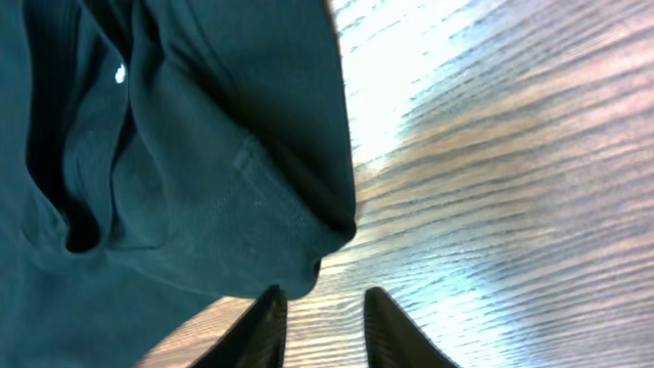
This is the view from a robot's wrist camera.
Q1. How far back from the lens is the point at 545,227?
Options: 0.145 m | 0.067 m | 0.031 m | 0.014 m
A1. 0.145 m

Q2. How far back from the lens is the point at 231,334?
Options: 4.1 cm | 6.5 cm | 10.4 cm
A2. 6.5 cm

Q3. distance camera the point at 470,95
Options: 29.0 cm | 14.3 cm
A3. 14.3 cm

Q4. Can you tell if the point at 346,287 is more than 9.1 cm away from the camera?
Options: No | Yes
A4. Yes

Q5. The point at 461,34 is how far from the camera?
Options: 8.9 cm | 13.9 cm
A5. 13.9 cm

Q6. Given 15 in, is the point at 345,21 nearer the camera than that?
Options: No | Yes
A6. Yes

